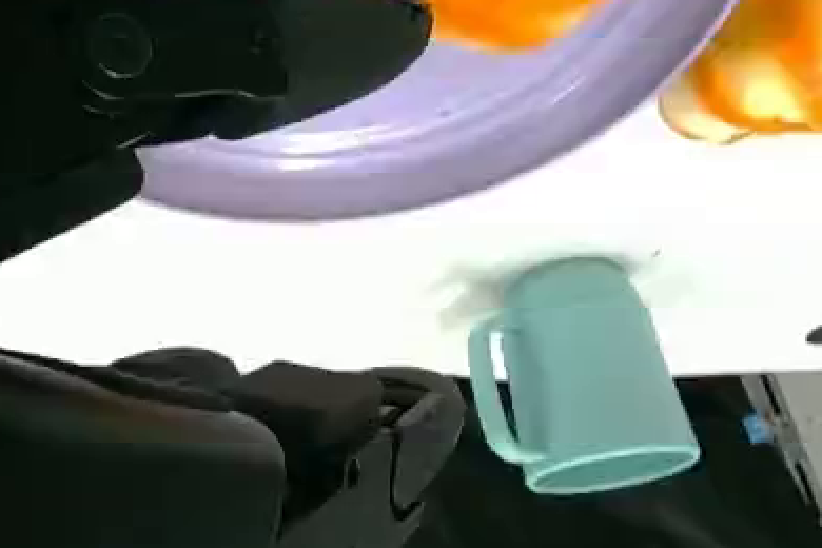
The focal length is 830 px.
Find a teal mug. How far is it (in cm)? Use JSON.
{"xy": [599, 424], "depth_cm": 35.6}
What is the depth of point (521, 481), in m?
0.870
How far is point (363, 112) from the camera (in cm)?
26.5
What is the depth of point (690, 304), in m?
0.457
